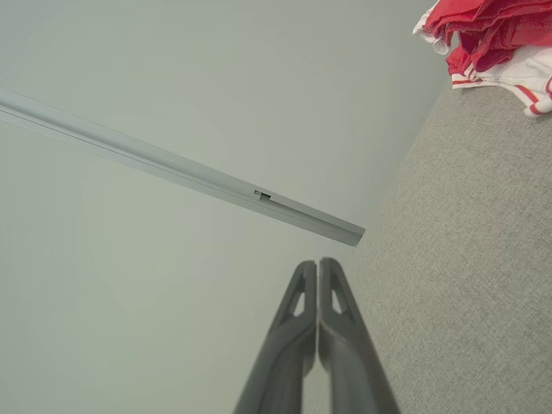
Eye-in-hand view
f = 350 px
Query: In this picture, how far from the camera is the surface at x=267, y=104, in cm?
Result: About 68.2 cm.
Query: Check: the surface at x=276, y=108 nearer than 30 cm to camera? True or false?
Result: False.
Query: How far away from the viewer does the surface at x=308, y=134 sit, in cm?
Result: About 69.8 cm.
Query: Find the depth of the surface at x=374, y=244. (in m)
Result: About 0.382 m.
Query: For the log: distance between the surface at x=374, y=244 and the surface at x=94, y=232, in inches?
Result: About 26.0 in.
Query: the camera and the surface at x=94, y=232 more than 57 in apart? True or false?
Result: False.
